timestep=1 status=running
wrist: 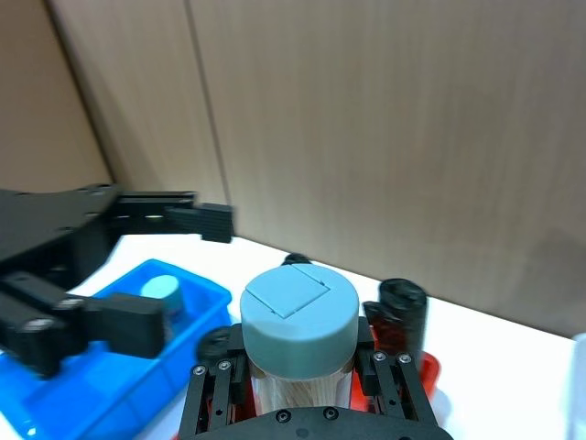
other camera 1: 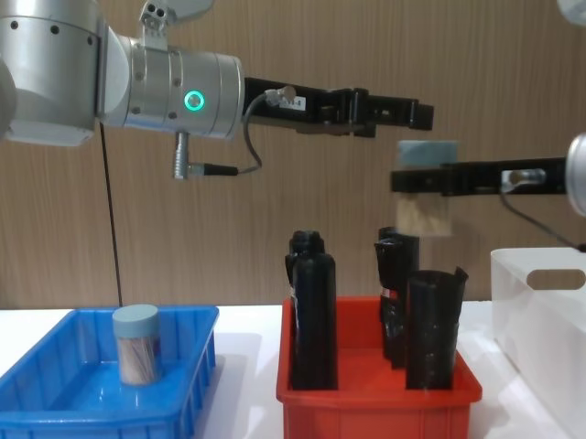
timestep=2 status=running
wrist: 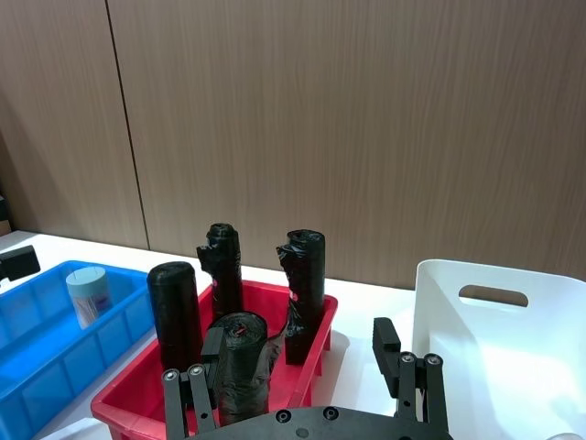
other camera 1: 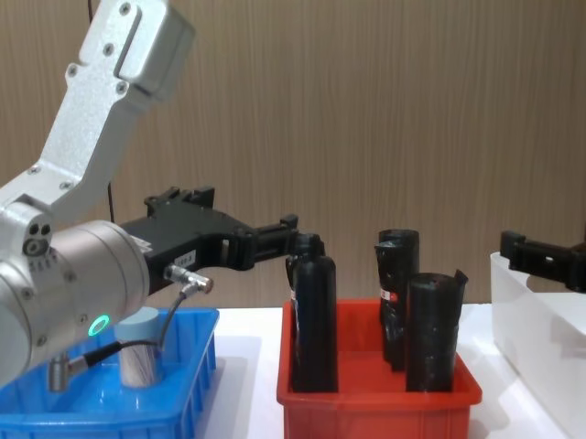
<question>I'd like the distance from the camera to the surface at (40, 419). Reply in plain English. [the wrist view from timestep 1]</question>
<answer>The depth is 42.0 centimeters.</answer>
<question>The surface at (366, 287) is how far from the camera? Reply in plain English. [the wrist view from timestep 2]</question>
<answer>Roughly 63.5 centimeters from the viewpoint.</answer>
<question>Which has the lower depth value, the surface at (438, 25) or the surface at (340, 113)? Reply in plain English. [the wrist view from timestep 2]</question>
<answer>Should be the surface at (438, 25).</answer>
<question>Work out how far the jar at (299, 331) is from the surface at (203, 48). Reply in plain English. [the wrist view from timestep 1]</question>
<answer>54.3 centimeters or so.</answer>
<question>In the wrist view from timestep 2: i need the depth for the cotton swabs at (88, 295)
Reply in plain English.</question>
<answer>Looks like 48.8 centimeters.</answer>
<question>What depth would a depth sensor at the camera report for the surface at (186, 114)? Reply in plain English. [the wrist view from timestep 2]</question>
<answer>I'd estimate 63.1 centimeters.</answer>
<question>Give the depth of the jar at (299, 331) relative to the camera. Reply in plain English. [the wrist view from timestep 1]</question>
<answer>The jar at (299, 331) sits about 12.2 centimeters away.</answer>
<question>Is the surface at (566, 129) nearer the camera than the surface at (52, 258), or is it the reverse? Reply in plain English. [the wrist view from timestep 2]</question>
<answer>The closer one is the surface at (566, 129).</answer>
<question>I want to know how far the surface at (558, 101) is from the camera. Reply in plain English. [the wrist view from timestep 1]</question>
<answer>Looks like 34.4 centimeters.</answer>
